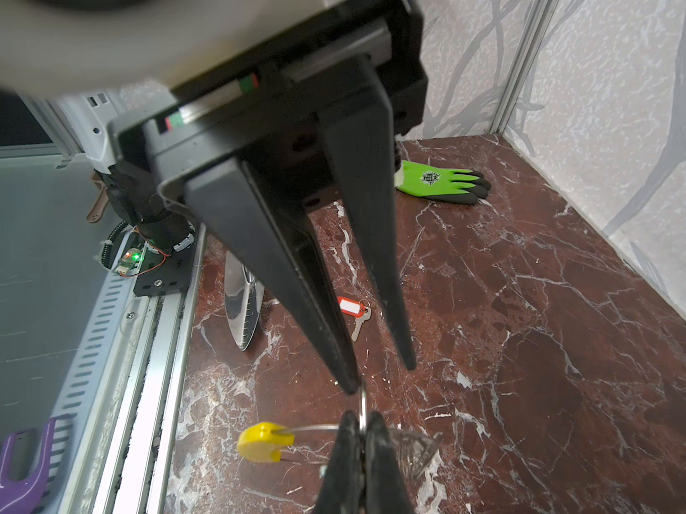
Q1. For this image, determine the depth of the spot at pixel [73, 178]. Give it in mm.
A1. 602 millimetres

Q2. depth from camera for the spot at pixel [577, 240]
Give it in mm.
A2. 503 millimetres

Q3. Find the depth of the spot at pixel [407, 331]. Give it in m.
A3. 0.093 metres

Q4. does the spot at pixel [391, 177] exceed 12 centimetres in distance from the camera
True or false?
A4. false

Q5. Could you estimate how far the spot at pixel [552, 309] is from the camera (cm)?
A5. 41.5 centimetres

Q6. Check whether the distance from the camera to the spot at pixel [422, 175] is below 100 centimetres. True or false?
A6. true

